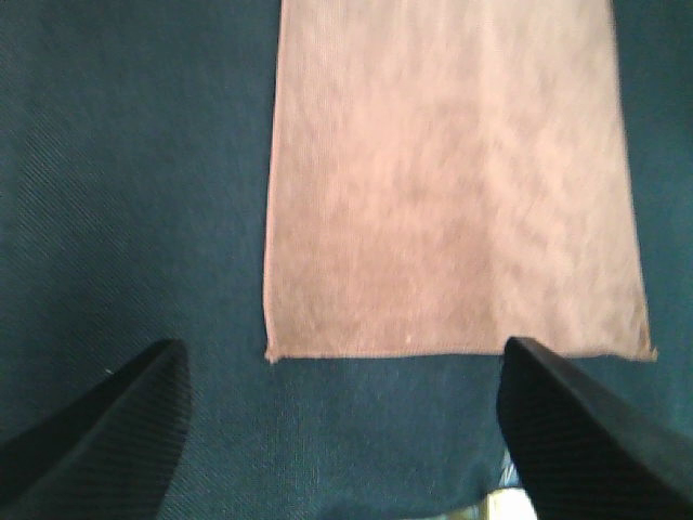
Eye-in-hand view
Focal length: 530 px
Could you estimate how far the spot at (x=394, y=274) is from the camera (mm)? 335 millimeters
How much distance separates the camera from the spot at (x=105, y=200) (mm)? 261 millimeters
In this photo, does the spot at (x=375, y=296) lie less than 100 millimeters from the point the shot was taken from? Nope
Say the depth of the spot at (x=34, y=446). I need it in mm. 75 millimeters
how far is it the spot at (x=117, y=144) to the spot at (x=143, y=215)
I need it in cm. 3.7 centimeters
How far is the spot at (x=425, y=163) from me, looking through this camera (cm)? 36.3 centimeters
